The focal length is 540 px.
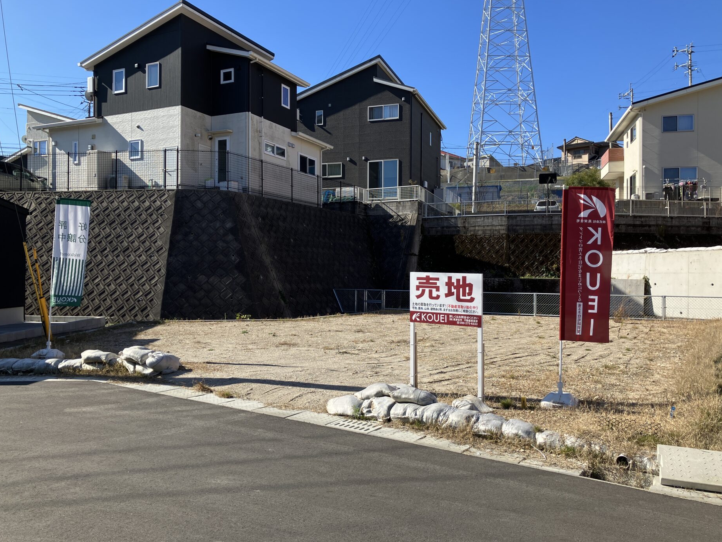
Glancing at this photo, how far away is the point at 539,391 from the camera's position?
7.97 metres

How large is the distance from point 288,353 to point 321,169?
24202 mm

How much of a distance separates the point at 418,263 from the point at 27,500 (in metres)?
23.3

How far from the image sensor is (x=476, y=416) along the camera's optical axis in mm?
6099

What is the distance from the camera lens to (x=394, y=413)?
6.56 m

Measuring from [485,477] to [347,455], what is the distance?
1.33 m

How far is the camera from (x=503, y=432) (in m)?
5.79

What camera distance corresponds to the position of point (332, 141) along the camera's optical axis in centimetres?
3378

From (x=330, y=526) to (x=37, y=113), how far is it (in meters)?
30.2

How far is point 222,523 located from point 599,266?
19.0ft

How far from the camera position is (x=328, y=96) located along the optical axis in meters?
34.2

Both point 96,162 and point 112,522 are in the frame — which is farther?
point 96,162

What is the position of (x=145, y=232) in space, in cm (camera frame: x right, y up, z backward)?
(-738, 133, -1837)

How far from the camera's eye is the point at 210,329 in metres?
15.2

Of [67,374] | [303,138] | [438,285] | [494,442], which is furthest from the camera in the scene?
[303,138]

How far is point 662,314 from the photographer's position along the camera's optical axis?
18429 mm

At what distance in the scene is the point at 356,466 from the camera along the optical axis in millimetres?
4931

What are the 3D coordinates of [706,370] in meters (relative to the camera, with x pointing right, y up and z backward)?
(5.59, -1.61, -8.71)

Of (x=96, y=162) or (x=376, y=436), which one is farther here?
(x=96, y=162)

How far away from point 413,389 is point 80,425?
3964mm

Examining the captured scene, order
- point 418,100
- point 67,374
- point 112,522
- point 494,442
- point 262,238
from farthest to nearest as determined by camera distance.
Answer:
point 418,100
point 262,238
point 67,374
point 494,442
point 112,522

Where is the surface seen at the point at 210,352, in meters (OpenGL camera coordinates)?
(-3.23, -1.75, -11.56)

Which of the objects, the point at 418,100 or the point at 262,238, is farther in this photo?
the point at 418,100
